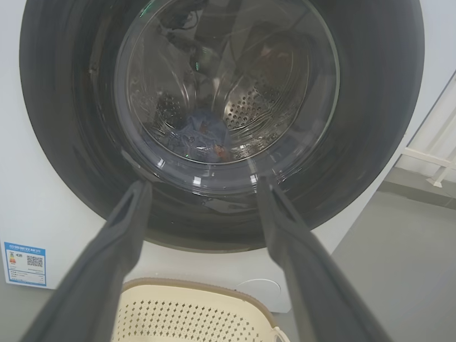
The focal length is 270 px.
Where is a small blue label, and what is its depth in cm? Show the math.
Position in the image: (24, 262)
Opposite edges: (6, 262), (46, 267)
Size in pixels = √((46 − 6)² + (267 − 262)²) = 40 px
Actual size ≈ 6.8 cm
Depth = focal length × actual size ÷ size in pixels = 270 × 6.8 ÷ 40 = 45.9 cm
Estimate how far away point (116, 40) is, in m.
0.31
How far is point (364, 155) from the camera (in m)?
0.37
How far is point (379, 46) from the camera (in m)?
0.30
